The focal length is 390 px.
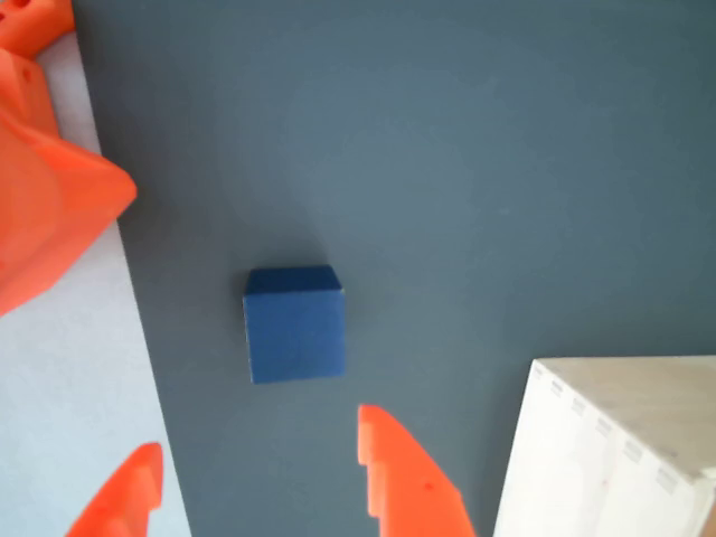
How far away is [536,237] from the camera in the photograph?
20.5cm

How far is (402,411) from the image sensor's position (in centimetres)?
23.4

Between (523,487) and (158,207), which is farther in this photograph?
(523,487)

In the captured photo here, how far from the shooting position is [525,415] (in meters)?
0.24

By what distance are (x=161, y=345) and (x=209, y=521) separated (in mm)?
127

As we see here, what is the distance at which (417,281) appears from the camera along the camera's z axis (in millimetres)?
204

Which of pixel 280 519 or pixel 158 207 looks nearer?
pixel 158 207

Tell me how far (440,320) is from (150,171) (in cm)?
15.9

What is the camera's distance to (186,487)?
22.9 cm

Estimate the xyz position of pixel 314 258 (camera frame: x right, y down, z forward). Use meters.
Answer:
(-0.020, -0.007, 0.191)

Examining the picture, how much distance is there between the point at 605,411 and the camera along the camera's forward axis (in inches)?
7.06

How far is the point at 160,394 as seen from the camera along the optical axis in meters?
0.20

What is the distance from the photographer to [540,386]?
0.23 metres

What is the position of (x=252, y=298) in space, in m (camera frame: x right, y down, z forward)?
(-0.041, 0.010, 0.152)

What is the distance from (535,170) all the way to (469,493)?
0.714 feet

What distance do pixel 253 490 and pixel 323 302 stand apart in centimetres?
15.2
